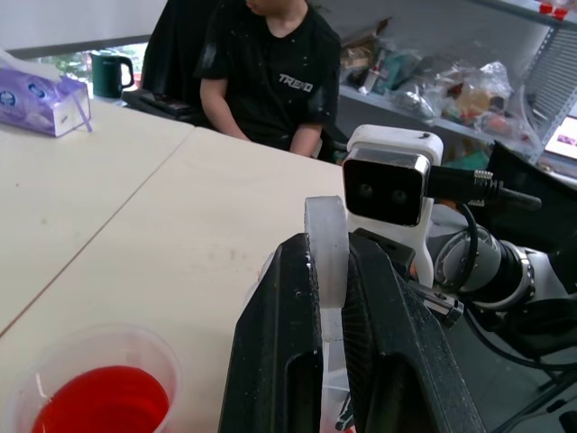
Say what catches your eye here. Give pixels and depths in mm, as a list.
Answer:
- person (270,72): 1018 mm

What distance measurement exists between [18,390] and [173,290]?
0.557 feet

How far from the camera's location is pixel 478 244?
0.877 ft

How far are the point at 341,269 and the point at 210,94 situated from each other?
1.05 metres

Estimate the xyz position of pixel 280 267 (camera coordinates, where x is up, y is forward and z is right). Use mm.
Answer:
(-11, 79, -1)

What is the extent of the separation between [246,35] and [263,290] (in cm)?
106.0

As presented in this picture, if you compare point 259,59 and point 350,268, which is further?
point 259,59

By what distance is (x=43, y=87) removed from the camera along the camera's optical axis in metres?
0.49

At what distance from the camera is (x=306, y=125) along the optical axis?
1.07 metres

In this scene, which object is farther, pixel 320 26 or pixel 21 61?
pixel 320 26

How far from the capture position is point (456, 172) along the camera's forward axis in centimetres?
16.3

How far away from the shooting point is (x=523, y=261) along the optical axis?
0.30m

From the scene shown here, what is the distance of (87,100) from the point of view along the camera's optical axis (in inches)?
21.88

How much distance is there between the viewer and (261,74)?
3.331 ft

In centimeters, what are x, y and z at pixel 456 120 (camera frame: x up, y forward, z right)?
(40.7, 145.8, 70.4)

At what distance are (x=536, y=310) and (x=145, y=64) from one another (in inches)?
51.37

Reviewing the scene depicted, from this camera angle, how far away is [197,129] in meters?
0.66
